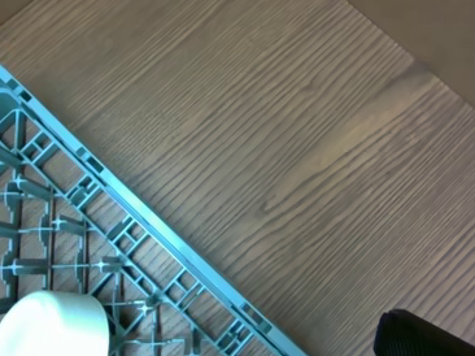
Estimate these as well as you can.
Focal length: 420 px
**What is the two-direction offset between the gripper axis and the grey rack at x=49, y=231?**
You'd move 5.4 inches to the left and 6.6 inches down.

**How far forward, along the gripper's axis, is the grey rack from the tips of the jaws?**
Roughly 12.2 inches ahead of the tips.

